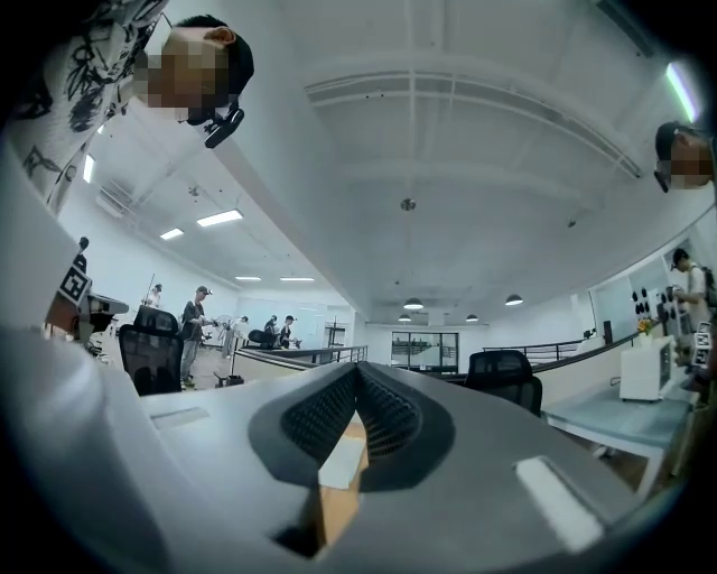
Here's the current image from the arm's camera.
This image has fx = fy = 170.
Prompt: Tell me the distance from the camera to the spot at pixel column 315, row 222. [meters]
Response: 1.89 m

Prompt: At what distance from the camera does the spot at pixel column 474, row 268 appear (meters)?
Response: 4.60 m

Prompt: Depth of the spot at pixel column 343, row 165 from the viewer (meters)?
Response: 2.28 m

Prompt: Which is closest to the camera between the spot at pixel column 345, row 145 and the spot at pixel column 360, row 190?
Response: the spot at pixel column 345, row 145

Prompt: What's the z-distance of the spot at pixel column 457, row 381 from the camera (meters)?
Response: 0.68 m

Prompt: What's the depth to the spot at pixel column 429, row 243 (meters)?
Response: 3.88 m

Prompt: Using depth, how far is the spot at pixel column 429, row 243 from the spot at pixel column 345, row 145 (meters)?
Response: 2.87 m

